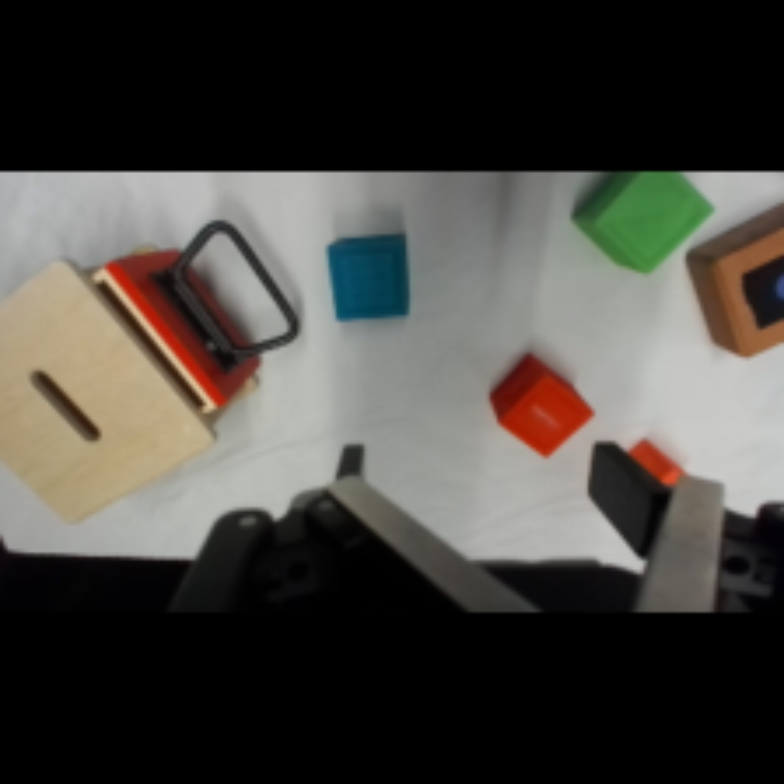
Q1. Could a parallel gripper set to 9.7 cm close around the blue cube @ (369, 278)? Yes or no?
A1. yes

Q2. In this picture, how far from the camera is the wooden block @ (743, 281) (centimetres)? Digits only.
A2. 30.6

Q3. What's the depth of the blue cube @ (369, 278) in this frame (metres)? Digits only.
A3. 0.311

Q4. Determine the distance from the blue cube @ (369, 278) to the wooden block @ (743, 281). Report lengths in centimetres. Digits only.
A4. 27.1

